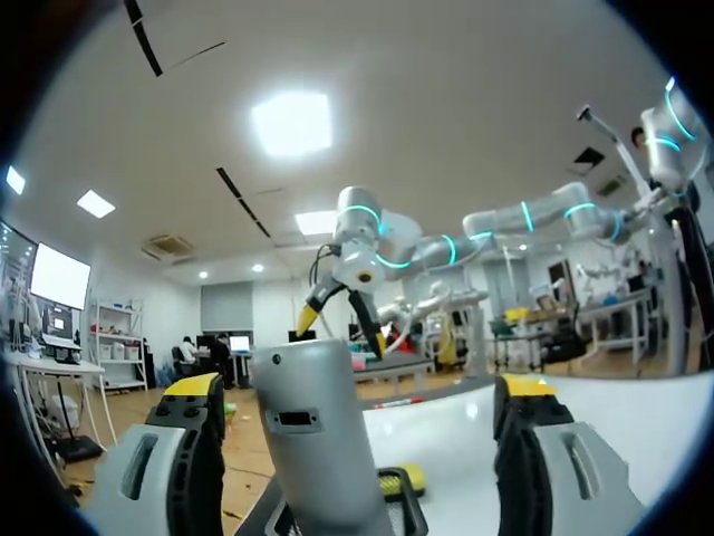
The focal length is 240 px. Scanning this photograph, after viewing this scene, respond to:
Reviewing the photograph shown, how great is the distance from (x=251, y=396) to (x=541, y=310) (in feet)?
17.589

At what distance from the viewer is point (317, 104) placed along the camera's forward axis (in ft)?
4.640

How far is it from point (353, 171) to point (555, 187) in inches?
123.46

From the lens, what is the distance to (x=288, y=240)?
3.804 meters

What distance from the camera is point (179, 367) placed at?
335.7 centimetres

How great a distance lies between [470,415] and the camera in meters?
0.392

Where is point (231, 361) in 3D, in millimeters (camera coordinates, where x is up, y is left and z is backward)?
(-1744, 2688, -4098)

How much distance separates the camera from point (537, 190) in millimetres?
2736

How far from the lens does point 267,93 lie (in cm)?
128.1

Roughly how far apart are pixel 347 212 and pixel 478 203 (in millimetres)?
3389

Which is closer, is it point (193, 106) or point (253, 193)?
point (193, 106)

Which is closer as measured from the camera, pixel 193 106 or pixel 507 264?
pixel 193 106

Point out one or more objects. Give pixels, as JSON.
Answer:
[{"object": "probe", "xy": [318, 437]}]

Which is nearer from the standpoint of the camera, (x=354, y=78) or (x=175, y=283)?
(x=354, y=78)

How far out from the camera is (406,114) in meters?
1.674

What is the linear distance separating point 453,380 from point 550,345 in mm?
1955

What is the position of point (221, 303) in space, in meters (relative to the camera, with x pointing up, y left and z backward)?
(-0.614, 3.213, -4.686)

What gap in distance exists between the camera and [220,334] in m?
4.483
